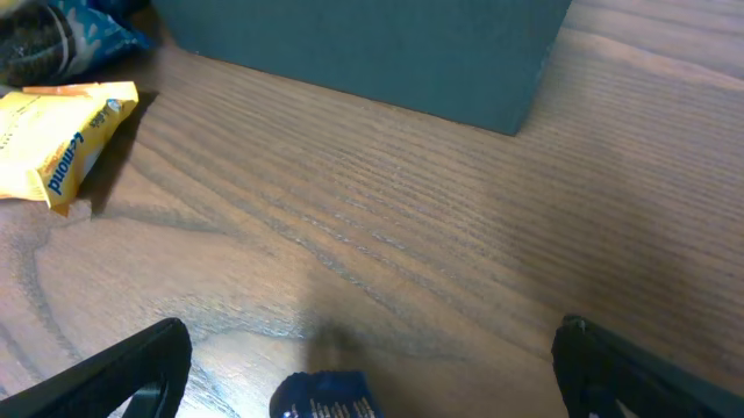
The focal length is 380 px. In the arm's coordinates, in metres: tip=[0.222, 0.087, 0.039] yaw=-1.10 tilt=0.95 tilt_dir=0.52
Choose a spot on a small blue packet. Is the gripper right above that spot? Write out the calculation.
Small blue packet: pixel (331, 398)
Where the gripper would land: (377, 369)
Error right in the picture ≈ -0.013 m
Error up in the picture ≈ -0.011 m
Picture right, in the arm's axes = (cos(yaw), sin(yaw)) = (cos(-1.10), sin(-1.10)) = (0.454, -0.891)
Picture up, in the arm's axes = (-sin(yaw), cos(yaw)) = (0.891, 0.454)
Move = error right · picture right + error up · picture up = -0.013 · (0.454, -0.891) + (-0.011) · (0.891, 0.454) = (-0.016, 0.007) m
New position = tip + move = (0.222, 0.087) + (-0.016, 0.007) = (0.206, 0.094) m
Distance to move = √((-0.016)² + 0.007²) = 0.017 m
Lined up (within 0.02 m)? 0.017 < 0.02, so yes
